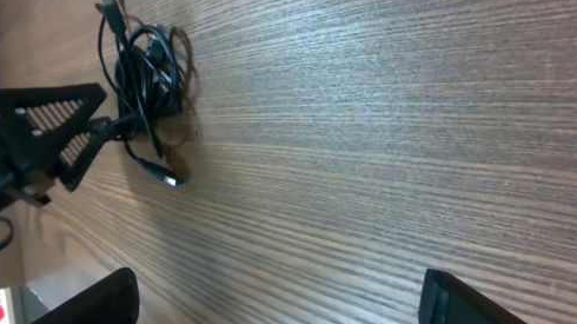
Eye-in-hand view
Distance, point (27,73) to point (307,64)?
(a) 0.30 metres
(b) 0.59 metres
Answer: b
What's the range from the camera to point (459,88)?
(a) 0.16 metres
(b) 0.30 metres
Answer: a
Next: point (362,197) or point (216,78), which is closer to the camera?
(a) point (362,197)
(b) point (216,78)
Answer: a
